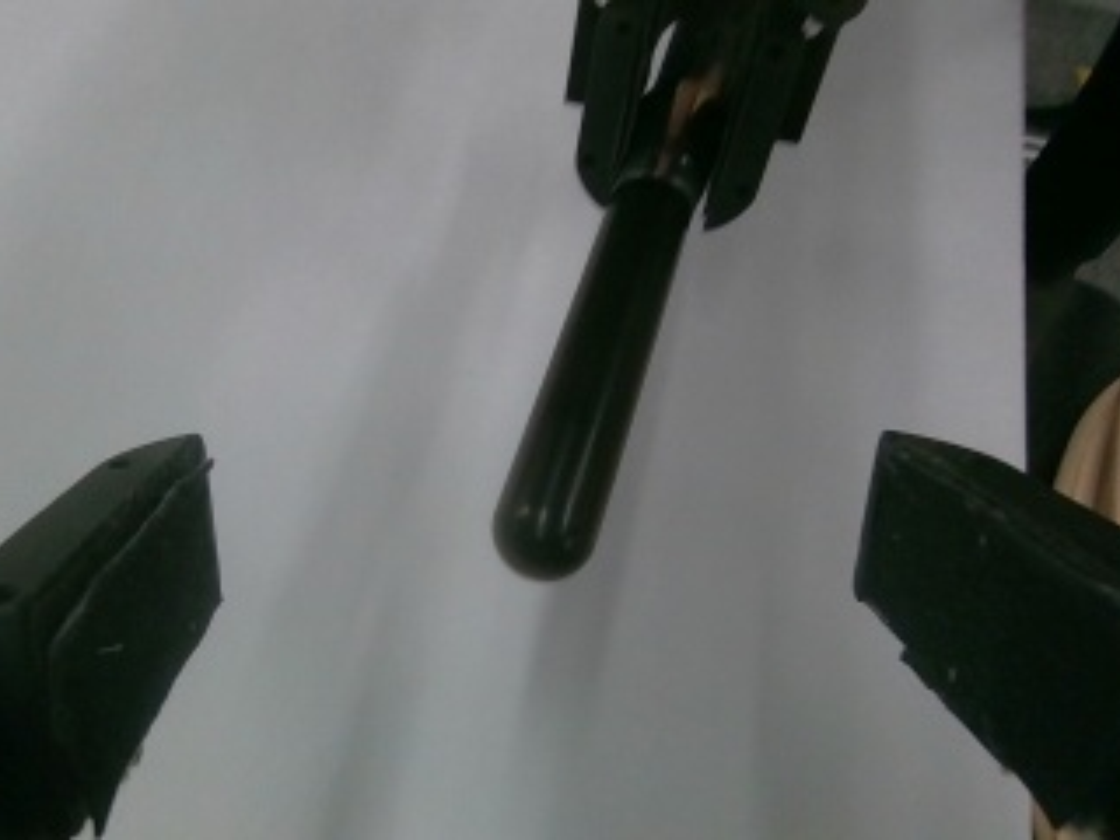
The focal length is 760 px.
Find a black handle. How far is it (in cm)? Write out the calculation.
Pixel: (558, 484)
Opposite edges: (549, 363), (639, 393)
Apparent size = √((639 − 549)² + (393 − 363)²) = 95 px
True size ≈ 1.6 cm
Depth = focal length × true size / apparent size = 760 × 1.6 / 95 = 12.8 cm
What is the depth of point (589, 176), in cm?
16.2
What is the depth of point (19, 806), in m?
0.06
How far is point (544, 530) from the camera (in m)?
0.12
